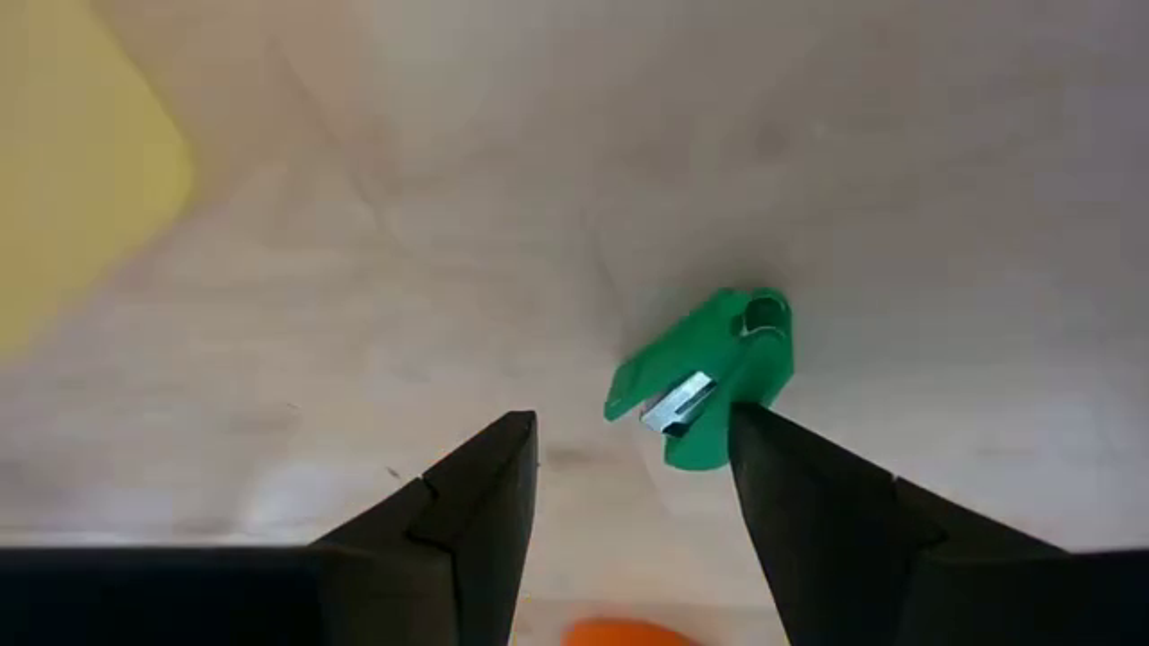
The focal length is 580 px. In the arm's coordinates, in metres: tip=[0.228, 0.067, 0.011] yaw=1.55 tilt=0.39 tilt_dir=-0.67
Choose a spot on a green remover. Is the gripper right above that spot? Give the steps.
Green remover: pixel (708, 379)
Where the gripper would land: (640, 393)
Offset right in the image ≈ 0.012 m
Offset up in the image ≈ 0.006 m
Image right, in the arm's axes = (cos(yaw), sin(yaw)) = (cos(1.55), sin(1.55)) = (0.021, 1.000)
Image up, in the arm's axes = (-sin(yaw), cos(yaw)) = (-1.000, 0.021)
Move = offset right × image right + offset up × image up = 0.012 × (0.021, 1.000) + 0.006 × (-1.000, 0.021) = (-0.006, 0.012) m
New position = tip + move = (0.228, 0.067) + (-0.006, 0.012) = (0.222, 0.079) m
Distance to move = √((-0.006)² + 0.012²) = 0.013 m
Lined up (within 0.02 m)? 0.013 < 0.02, so yes
